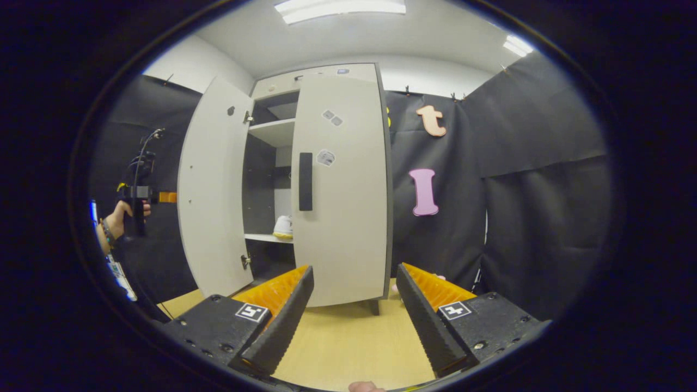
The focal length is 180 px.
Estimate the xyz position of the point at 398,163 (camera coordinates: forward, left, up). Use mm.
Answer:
(1002, -298, 256)

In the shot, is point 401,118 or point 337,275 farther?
point 401,118

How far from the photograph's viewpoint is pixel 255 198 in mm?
619

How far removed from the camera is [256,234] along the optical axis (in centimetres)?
54.2

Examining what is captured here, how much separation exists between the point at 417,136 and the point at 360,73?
644mm

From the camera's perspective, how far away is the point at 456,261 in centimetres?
92.8

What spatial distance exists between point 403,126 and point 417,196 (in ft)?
1.746

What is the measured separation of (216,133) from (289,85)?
0.344 meters

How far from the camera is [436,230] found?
95.8cm

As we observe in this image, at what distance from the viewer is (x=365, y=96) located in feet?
1.507

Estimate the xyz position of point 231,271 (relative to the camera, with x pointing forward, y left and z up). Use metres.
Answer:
(0.418, 0.377, -0.259)

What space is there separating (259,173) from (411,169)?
83.1 cm

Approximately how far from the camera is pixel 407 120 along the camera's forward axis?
100.4cm

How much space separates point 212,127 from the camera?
1.119ft

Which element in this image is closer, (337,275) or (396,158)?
(337,275)

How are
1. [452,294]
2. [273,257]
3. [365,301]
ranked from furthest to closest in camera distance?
[273,257], [365,301], [452,294]

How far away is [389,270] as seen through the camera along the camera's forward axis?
0.488 metres
